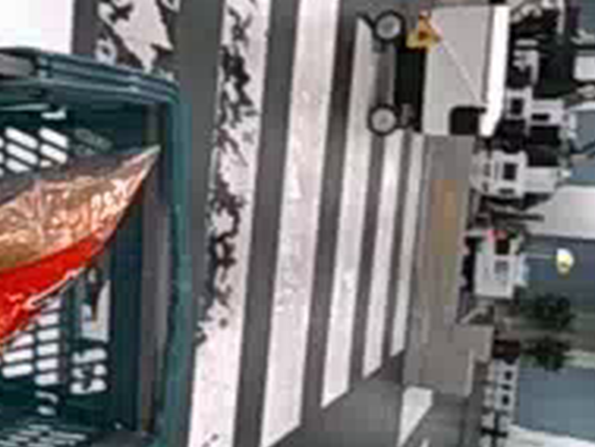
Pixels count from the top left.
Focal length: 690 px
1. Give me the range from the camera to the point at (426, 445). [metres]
About 8.33m.
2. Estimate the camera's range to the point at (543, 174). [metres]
Close to 9.37m.
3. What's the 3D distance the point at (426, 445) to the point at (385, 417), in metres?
It's about 2.75m.
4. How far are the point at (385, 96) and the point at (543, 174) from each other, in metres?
They're about 5.36m apart.
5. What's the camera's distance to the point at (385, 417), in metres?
Roughly 5.87m from the viewpoint.
